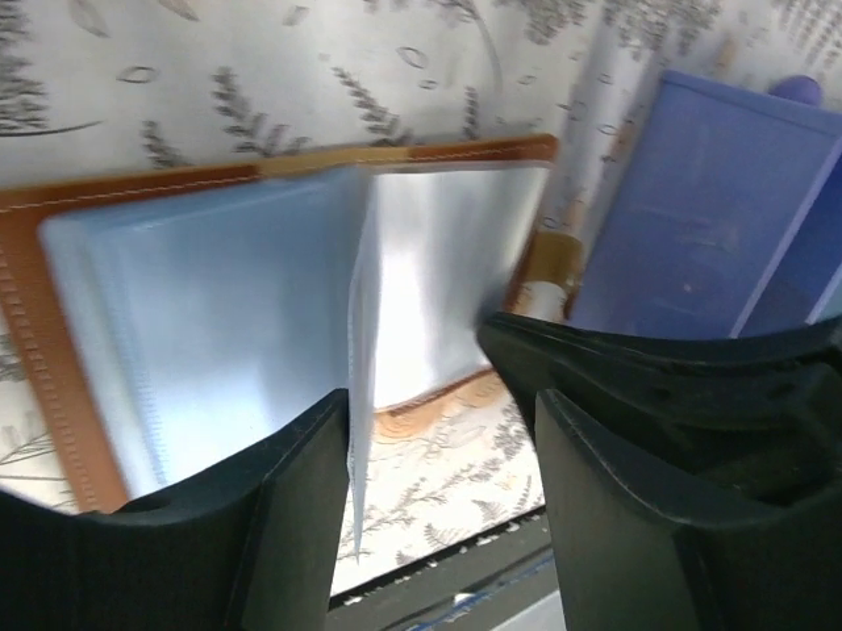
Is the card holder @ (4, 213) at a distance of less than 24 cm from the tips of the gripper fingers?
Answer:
yes
